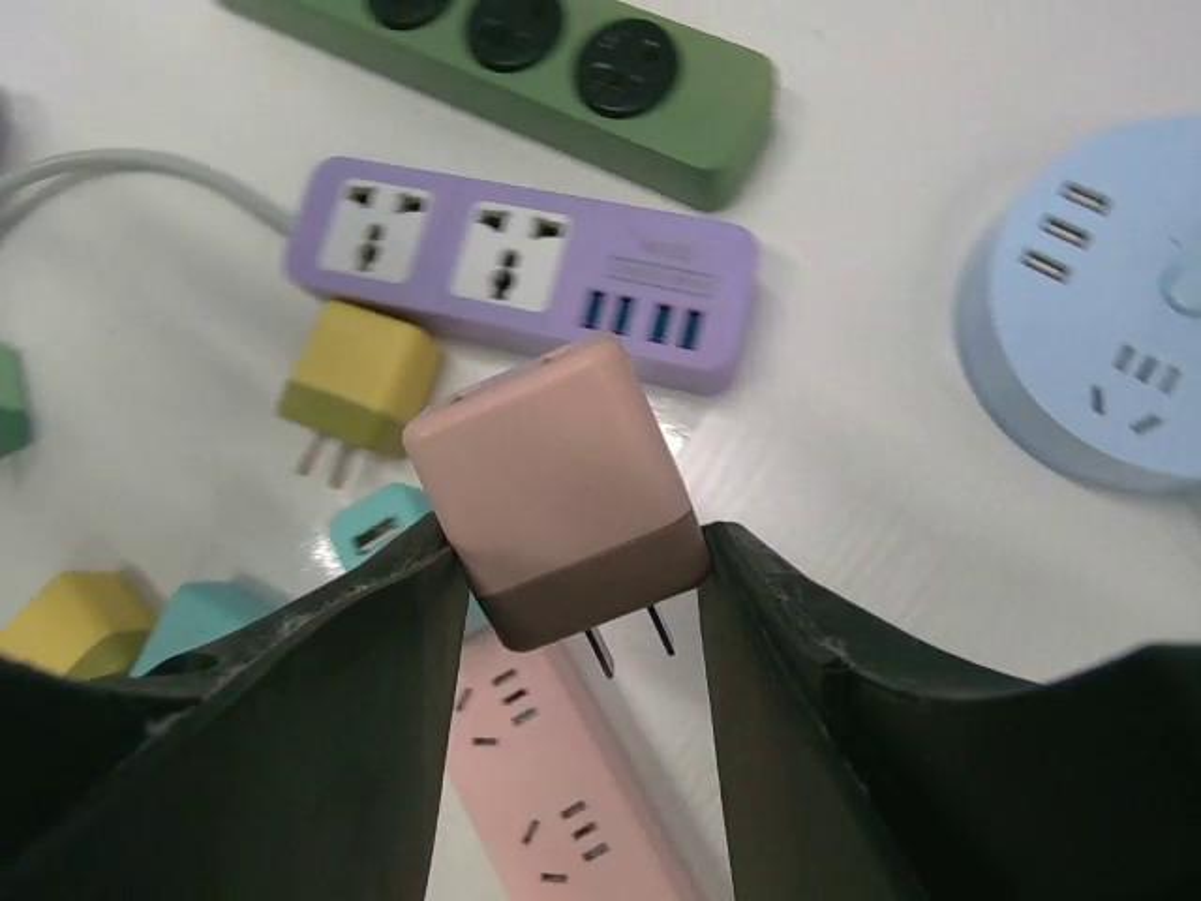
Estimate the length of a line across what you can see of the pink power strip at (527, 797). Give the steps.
Actual size ≈ 4.6 cm
Edges: (476, 825), (618, 749)
Apparent size = sqrt((618 - 476)^2 + (825 - 749)^2) = 161 px
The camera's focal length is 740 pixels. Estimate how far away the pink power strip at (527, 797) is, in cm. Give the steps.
Depth = focal length * actual size / apparent size = 740 * 4.6 / 161 = 21.1 cm
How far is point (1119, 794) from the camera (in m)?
0.04
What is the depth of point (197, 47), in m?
0.31
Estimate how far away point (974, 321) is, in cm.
22.5
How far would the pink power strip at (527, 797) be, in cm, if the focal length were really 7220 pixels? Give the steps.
Depth = focal length * actual size / apparent size = 7220 * 4.6 / 161 = 206.3 cm
